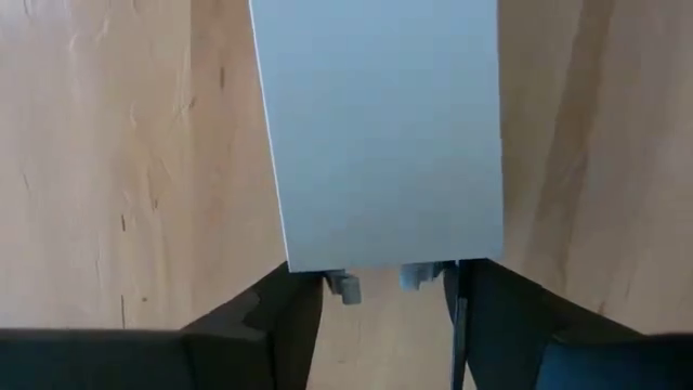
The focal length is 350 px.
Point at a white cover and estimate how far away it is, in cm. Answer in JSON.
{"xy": [381, 129], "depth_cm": 7.1}
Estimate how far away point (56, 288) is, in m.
0.160
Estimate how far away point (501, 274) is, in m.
0.080
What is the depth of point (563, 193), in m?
0.126
